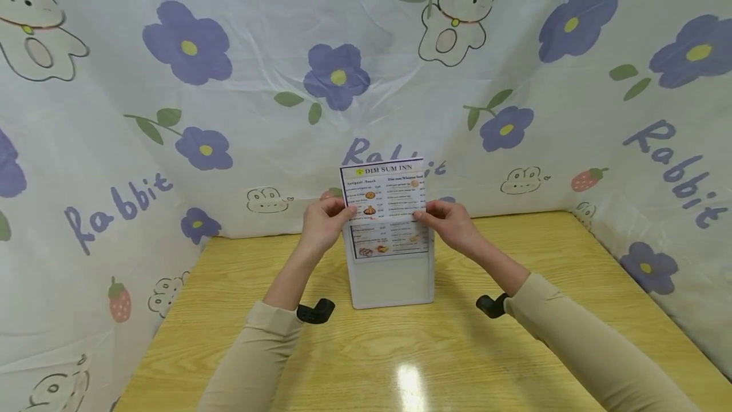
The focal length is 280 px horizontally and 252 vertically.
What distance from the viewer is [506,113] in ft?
1.838

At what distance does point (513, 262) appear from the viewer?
0.395 meters

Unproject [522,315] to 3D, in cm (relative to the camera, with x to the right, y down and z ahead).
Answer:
(19.2, 15.9, 36.6)

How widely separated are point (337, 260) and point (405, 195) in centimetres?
29.3

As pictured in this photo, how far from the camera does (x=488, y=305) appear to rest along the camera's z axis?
1.377 feet

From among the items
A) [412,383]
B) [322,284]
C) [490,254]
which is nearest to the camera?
[490,254]

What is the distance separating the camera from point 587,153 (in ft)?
2.075

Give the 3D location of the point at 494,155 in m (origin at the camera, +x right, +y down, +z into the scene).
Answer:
(0.268, -0.126, 0.629)

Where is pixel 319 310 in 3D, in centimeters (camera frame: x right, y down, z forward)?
(-8.1, 16.9, 40.5)

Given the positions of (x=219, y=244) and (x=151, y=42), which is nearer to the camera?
(x=151, y=42)

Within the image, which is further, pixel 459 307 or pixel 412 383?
pixel 459 307

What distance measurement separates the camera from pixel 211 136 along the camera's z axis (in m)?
0.538

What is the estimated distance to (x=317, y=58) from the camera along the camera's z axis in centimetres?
46.4

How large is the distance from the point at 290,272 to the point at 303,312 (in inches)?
2.71

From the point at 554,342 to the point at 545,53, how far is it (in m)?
0.500

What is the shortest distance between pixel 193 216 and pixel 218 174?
0.565ft

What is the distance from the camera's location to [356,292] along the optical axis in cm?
55.2

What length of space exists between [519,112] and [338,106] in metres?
0.358

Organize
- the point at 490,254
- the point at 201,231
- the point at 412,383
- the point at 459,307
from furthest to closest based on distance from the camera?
the point at 201,231 → the point at 459,307 → the point at 412,383 → the point at 490,254

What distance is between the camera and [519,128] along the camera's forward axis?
1.909 feet

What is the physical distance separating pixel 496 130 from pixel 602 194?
34.3 cm

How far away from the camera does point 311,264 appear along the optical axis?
0.403 m

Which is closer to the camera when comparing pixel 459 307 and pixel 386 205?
pixel 386 205
